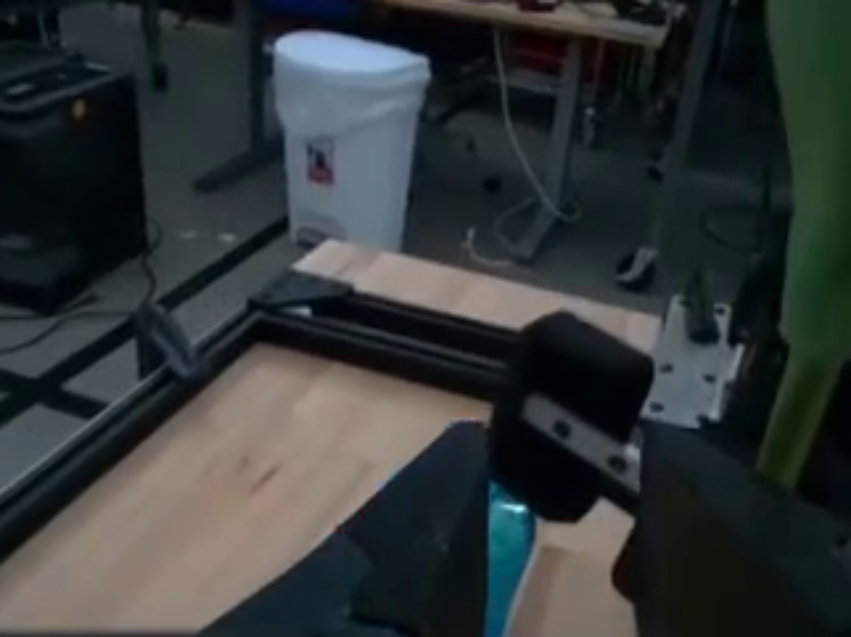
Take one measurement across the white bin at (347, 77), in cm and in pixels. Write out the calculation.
Actual span: about 36.5 cm
Opposite edges: (287, 135), (413, 146)
Span in the image = sqrt((413 - 287)^2 + (146 - 135)^2) = 126 px
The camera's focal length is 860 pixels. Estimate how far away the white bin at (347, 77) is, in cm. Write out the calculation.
Depth = focal length * actual span / span in the image = 860 * 36.5 / 126 = 249.1 cm
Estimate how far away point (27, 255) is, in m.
2.198
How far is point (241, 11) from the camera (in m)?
2.966
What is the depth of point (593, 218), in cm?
313.0
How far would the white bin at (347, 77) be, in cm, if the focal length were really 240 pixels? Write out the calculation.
Depth = focal length * actual span / span in the image = 240 * 36.5 / 126 = 69.5 cm
